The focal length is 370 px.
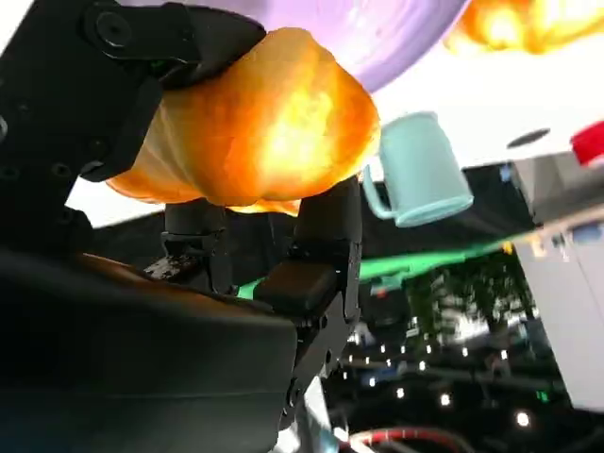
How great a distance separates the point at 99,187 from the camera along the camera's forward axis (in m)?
0.344

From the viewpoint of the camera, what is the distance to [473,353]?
3960 millimetres

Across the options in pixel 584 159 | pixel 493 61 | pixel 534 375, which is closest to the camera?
pixel 493 61

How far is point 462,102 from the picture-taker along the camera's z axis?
14.17 inches

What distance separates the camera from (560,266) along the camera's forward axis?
2313mm

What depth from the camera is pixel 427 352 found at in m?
4.101

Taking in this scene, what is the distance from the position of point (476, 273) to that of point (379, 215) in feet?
12.937

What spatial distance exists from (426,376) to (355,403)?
0.837 meters

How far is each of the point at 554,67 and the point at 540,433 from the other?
4.394m

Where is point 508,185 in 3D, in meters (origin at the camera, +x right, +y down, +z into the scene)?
(0.557, -0.121, 0.994)

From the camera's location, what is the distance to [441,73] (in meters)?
0.299

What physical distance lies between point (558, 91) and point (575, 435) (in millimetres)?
4252

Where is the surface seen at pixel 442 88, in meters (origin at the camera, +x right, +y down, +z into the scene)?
(0.123, -0.125, 0.324)

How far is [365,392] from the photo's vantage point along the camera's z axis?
4103mm

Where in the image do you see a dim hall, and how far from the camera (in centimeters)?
(425, 369), 406.9 centimeters

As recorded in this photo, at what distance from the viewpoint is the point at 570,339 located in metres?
2.380

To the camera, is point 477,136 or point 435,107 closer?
point 435,107

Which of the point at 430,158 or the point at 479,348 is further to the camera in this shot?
the point at 479,348
